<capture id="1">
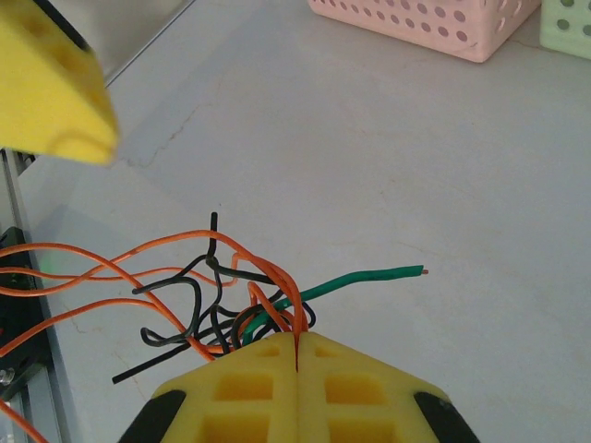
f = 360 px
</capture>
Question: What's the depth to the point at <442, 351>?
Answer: 18.4cm

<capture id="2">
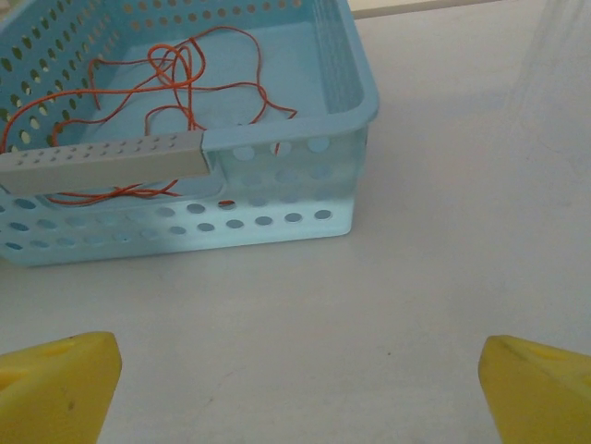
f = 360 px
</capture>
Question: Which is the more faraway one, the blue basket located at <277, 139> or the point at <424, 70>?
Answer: the point at <424, 70>

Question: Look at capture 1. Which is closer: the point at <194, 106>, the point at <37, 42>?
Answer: the point at <37, 42>

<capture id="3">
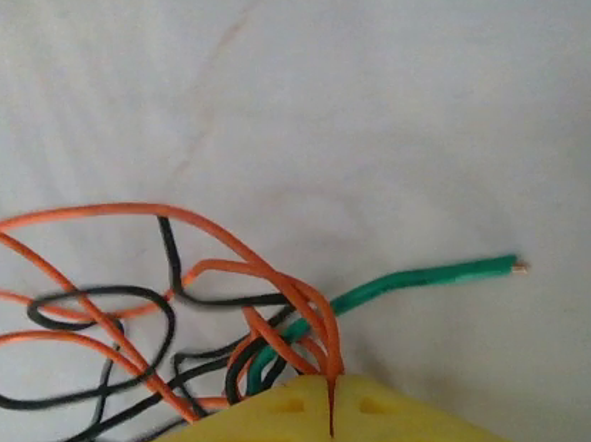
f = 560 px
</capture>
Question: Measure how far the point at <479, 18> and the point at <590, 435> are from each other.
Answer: 6.4cm

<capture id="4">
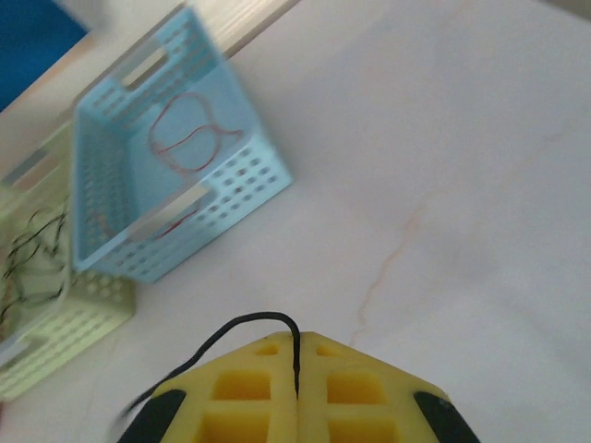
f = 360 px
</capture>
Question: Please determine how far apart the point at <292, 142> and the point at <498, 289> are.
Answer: 23.4cm

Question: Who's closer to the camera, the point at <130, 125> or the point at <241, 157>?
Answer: the point at <241, 157>

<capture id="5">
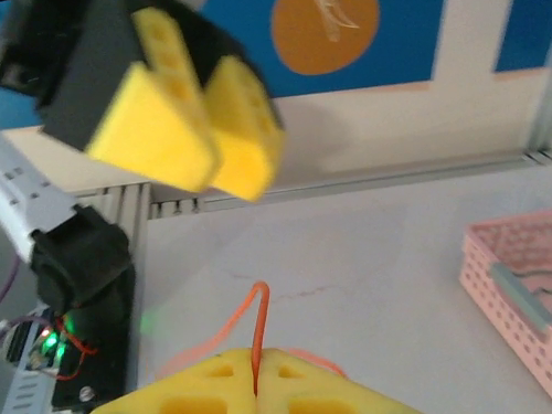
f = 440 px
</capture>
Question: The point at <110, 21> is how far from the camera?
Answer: 13.6cm

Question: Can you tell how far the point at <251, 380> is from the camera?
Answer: 7.5cm

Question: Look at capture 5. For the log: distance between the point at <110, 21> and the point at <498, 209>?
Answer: 64.2cm

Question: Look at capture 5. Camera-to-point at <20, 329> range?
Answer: 48.3cm

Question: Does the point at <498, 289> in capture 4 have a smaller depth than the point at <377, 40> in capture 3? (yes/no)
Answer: no

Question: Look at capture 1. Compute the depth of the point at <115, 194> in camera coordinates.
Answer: 37.1cm

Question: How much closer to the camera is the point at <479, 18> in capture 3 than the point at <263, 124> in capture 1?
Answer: 23.9cm

